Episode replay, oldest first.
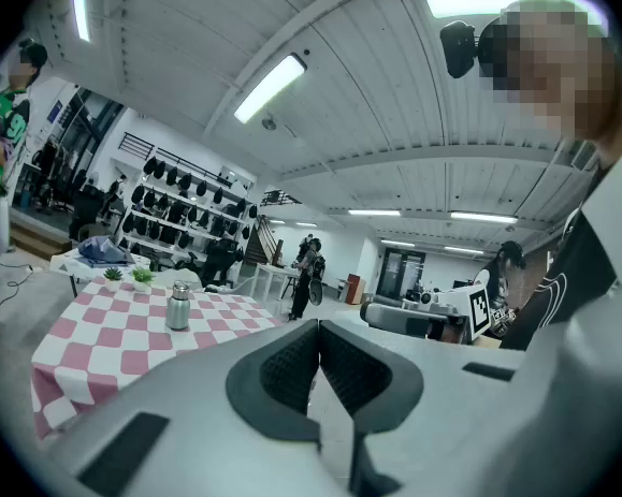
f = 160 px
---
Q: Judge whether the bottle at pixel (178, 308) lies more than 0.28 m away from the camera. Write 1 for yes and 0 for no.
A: 1
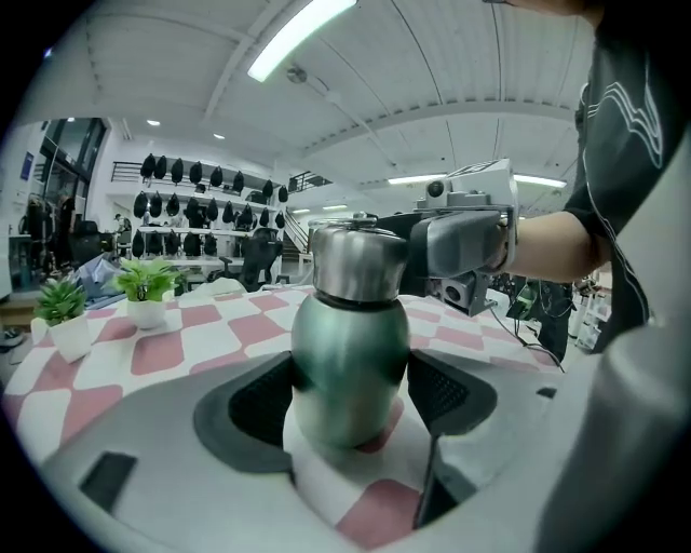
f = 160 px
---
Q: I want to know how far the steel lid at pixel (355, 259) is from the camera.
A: 0.08 m
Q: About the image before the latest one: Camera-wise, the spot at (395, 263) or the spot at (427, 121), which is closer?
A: the spot at (427, 121)
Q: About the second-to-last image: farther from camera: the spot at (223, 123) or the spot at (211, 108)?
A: the spot at (223, 123)
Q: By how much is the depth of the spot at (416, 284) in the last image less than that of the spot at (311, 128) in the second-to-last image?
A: 1.83 m
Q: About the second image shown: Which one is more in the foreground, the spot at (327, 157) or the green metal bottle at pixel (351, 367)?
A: the green metal bottle at pixel (351, 367)
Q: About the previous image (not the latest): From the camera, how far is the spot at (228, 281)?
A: 1.74 m
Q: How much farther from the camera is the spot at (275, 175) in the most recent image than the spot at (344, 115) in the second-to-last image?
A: 0.98 m
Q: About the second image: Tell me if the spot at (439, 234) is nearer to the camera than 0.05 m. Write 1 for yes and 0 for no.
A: 0
